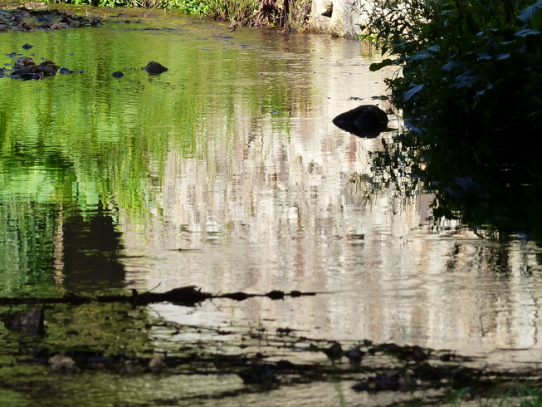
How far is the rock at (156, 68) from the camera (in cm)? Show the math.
Edge pixels: (149, 61), (165, 72)
Real span ~ 10.0 cm
Span in pixels = sqrt((165 - 149)**2 + (72 - 61)**2) = 19 px
Focal length ~ 4910 px
Depth = focal length * real span / span in pixels = 4910 * 10.0 / 19 = 2584.2 cm
